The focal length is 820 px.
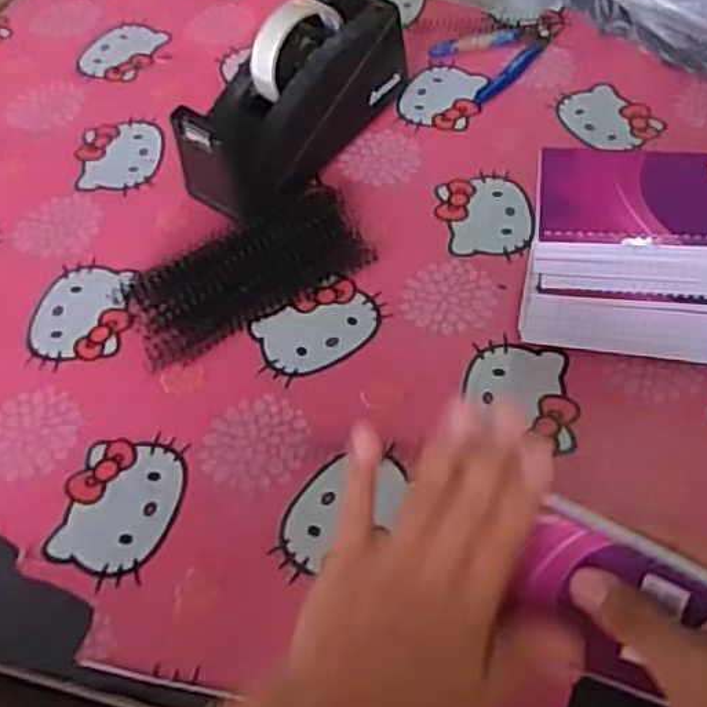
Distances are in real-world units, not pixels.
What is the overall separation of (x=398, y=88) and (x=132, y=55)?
10.82 inches

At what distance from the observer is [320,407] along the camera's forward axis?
562mm

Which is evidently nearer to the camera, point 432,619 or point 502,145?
point 432,619

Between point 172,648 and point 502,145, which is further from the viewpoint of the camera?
point 502,145

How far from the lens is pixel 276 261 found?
61.2cm

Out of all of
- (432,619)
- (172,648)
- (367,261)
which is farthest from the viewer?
(367,261)

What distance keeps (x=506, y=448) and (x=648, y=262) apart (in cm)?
18.2

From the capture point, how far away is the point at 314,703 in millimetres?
381

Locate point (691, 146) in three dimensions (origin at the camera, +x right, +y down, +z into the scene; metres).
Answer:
(0.281, -0.171, 0.629)

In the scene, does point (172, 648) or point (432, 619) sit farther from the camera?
point (172, 648)

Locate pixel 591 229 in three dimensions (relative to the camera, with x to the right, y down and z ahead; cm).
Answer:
(14.4, -7.5, 47.1)

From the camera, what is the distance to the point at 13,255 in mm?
679

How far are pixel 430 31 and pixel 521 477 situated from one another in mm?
530

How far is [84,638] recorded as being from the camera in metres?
0.52

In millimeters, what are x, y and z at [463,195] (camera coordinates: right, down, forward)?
(89, -128, 636)

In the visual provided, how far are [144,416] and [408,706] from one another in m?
0.27

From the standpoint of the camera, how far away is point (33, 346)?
24.67 inches

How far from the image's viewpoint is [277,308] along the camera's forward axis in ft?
1.99

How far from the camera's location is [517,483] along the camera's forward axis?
1.188 feet

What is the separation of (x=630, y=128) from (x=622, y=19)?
0.391 feet

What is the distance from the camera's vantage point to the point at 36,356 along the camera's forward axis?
0.62 meters

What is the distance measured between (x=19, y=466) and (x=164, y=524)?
0.354 feet

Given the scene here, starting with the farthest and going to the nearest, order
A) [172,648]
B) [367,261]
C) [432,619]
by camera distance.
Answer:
[367,261] > [172,648] > [432,619]
